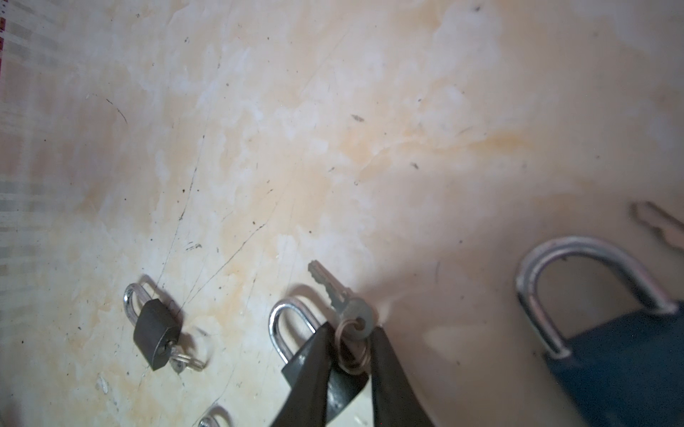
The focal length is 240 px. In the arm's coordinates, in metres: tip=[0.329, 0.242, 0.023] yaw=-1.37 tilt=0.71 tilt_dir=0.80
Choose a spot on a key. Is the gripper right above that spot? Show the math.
Key: pixel (350, 306)
Where the gripper would land: (343, 345)
Gap right in the image ≈ 0.001 m
Gap up in the image ≈ 0.013 m
Image right, in the arm's axes = (cos(yaw), sin(yaw)) = (cos(-1.37), sin(-1.37)) = (0.199, -0.980)
Image up, in the arm's axes = (-sin(yaw), cos(yaw)) = (0.980, 0.199)
Move = gap right * image right + gap up * image up = 0.001 * (0.199, -0.980) + 0.013 * (0.980, 0.199) = (0.013, 0.002) m
Goal = tip + move = (0.329, 0.242) + (0.013, 0.002) = (0.342, 0.244) m
Length of the move = sqrt(0.013^2 + 0.002^2) = 0.013 m
Lined up (within 0.02 m)? 0.013 < 0.02, so yes
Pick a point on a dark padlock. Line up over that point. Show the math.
Dark padlock: pixel (157, 328)
Where the gripper would land: (343, 345)
Gap right in the image ≈ -0.131 m
Gap up in the image ≈ -0.013 m (as if seen from straight overhead; perspective puts the point's pixel above the landing spot)
Image right, in the arm's axes = (cos(yaw), sin(yaw)) = (cos(-1.37), sin(-1.37)) = (0.199, -0.980)
Image up, in the arm's axes = (-sin(yaw), cos(yaw)) = (0.980, 0.199)
Move = gap right * image right + gap up * image up = -0.131 * (0.199, -0.980) + (-0.013) * (0.980, 0.199) = (-0.039, 0.126) m
Goal = tip + move = (0.329, 0.242) + (-0.039, 0.126) = (0.290, 0.368) m
Length of the move = sqrt((-0.039)^2 + 0.126^2) = 0.132 m
Lined up before the move (within 0.02 m)? 0.132 >= 0.02, so no
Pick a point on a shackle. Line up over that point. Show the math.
Shackle: pixel (592, 248)
Where the gripper would land: (343, 345)
Gap right in the image ≈ 0.080 m
Gap up in the image ≈ 0.037 m
Image right, in the arm's axes = (cos(yaw), sin(yaw)) = (cos(-1.37), sin(-1.37)) = (0.199, -0.980)
Image up, in the arm's axes = (-sin(yaw), cos(yaw)) = (0.980, 0.199)
Move = gap right * image right + gap up * image up = 0.080 * (0.199, -0.980) + 0.037 * (0.980, 0.199) = (0.052, -0.071) m
Goal = tip + move = (0.329, 0.242) + (0.052, -0.071) = (0.381, 0.171) m
Length of the move = sqrt(0.052^2 + (-0.071)^2) = 0.088 m
Lined up before the move (within 0.02 m)? 0.088 >= 0.02, so no
